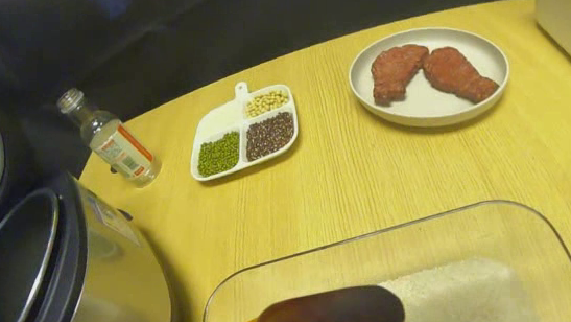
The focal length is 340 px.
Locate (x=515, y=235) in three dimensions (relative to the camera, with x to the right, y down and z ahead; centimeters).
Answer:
(19.1, 6.8, 22.5)

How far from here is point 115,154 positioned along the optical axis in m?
0.429

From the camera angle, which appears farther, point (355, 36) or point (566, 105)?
point (355, 36)

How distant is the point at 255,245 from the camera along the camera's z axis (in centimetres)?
33.2

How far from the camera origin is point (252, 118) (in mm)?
460

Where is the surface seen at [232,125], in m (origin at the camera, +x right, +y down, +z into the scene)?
(-0.075, -0.056, 0.469)

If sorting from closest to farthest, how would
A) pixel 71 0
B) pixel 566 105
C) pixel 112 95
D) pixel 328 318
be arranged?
pixel 328 318
pixel 566 105
pixel 71 0
pixel 112 95

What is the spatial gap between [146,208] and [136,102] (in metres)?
0.311

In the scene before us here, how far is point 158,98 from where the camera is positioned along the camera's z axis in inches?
25.33

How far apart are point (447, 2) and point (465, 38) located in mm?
228

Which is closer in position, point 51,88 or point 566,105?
point 566,105

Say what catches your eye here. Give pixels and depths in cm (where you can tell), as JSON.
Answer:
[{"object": "clear glass tray", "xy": [544, 267]}, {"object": "pale wooden desk", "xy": [544, 141], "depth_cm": 26.8}]

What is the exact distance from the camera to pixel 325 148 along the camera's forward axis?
0.385m

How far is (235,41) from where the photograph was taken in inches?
22.67

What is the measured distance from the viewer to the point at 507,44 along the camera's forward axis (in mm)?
380

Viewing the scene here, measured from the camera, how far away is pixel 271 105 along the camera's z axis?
0.464 m

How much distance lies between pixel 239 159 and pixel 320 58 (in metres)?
0.250

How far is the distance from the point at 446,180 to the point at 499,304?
14.2 centimetres
